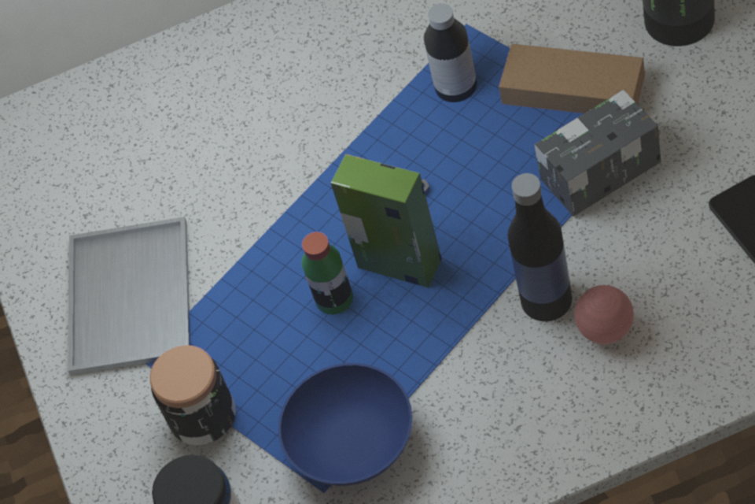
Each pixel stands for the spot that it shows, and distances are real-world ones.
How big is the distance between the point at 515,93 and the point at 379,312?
1.086ft

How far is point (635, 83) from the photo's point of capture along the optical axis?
7.853 feet

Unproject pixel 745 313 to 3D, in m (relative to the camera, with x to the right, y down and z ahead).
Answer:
(0.415, 0.069, 2.240)

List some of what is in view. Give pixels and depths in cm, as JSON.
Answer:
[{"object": "tray", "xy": [127, 295], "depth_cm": 238.7}]

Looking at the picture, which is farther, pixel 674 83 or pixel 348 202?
pixel 674 83

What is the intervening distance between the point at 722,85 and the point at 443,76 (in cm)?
33.9

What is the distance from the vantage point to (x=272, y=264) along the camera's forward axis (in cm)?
238.0

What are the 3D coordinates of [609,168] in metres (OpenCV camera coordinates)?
(0.271, -0.097, 2.316)

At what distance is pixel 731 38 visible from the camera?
8.054 ft

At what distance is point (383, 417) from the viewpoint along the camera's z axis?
2.23 metres

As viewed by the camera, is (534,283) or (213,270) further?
(213,270)

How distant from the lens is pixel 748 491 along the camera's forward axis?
3124mm

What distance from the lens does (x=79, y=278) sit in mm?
2413

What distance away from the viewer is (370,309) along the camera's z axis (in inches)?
91.44

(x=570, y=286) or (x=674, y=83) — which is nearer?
(x=570, y=286)

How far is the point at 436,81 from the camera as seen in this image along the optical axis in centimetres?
244.9

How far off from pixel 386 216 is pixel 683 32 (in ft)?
1.59

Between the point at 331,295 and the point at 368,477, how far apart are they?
0.25 m
